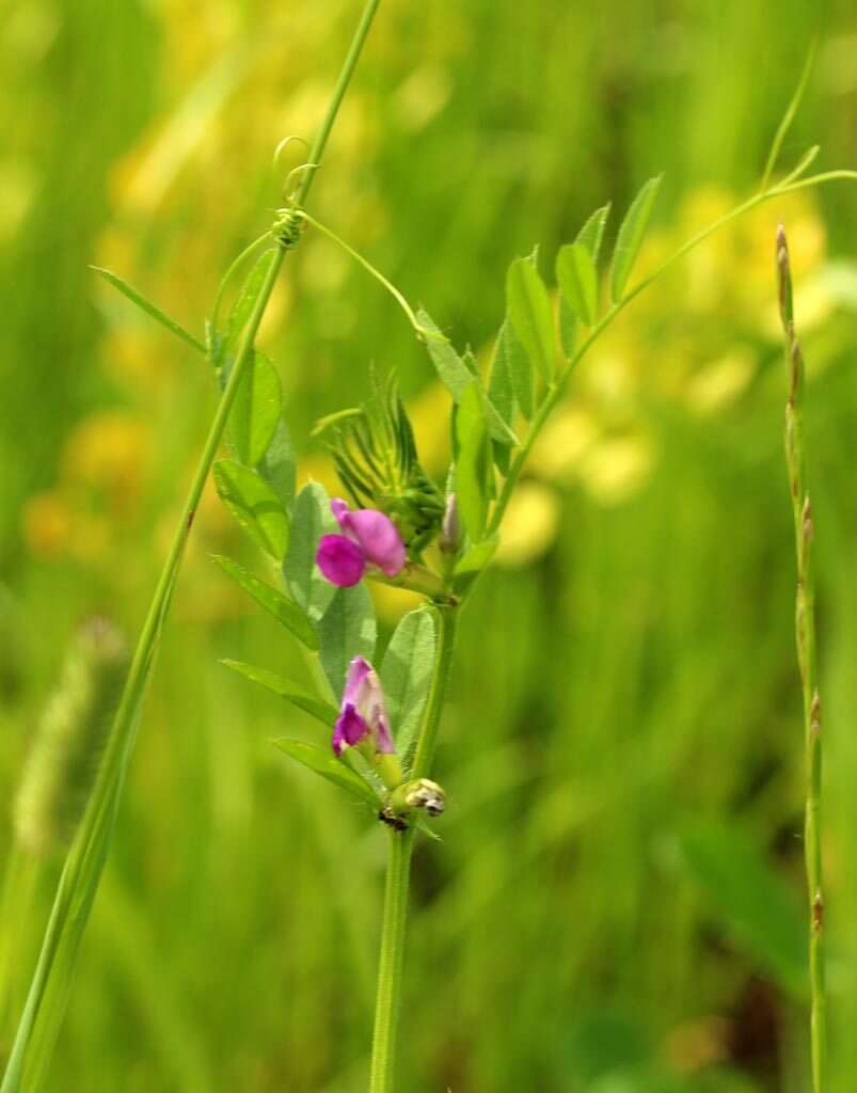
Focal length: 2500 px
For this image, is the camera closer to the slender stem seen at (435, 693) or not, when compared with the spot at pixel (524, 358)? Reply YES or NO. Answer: YES
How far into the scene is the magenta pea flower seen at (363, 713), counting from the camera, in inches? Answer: about 15.1 in
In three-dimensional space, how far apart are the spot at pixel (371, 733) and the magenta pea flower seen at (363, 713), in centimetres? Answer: about 0.4 cm
